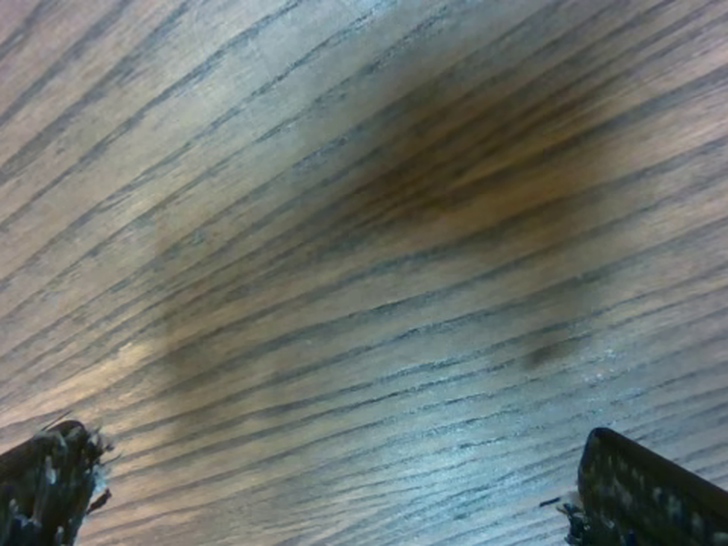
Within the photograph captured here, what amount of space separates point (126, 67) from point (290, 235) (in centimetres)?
4.9

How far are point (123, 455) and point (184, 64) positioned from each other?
109mm

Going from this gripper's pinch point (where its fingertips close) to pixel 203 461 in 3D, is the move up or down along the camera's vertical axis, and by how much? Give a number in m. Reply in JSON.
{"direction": "down", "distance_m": 0.019}

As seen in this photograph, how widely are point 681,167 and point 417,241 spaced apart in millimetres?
53

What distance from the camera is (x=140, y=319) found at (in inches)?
4.81

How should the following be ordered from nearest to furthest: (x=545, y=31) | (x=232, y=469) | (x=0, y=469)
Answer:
(x=0, y=469)
(x=545, y=31)
(x=232, y=469)

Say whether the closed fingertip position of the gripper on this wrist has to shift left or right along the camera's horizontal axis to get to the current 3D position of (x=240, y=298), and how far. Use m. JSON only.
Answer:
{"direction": "left", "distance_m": 0.026}

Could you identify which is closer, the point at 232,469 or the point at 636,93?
the point at 636,93

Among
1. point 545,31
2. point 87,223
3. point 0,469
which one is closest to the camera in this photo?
point 0,469

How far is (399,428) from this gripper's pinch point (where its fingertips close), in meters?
0.034

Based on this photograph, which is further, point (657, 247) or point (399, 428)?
point (399, 428)

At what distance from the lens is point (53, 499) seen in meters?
0.077

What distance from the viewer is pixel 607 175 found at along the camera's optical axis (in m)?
0.099

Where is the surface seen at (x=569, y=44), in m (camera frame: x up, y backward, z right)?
(0.042, -0.092, 0.038)

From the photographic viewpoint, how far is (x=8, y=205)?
0.377 ft

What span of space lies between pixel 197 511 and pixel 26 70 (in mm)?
124

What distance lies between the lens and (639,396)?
11.6cm

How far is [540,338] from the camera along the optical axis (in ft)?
0.371

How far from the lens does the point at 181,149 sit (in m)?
0.106

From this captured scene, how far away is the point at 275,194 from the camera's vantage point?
10.8 cm

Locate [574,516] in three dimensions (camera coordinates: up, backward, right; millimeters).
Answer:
(-63, -129, 54)

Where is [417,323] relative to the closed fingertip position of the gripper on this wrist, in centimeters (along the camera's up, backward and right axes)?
(2.3, -2.0, 1.6)

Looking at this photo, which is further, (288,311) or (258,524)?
(258,524)

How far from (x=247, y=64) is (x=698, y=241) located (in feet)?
0.323

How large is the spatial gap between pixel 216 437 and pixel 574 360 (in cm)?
9.4

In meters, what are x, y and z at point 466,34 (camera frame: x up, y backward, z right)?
(0.045, -0.093, 0.019)

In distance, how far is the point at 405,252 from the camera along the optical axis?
0.358ft
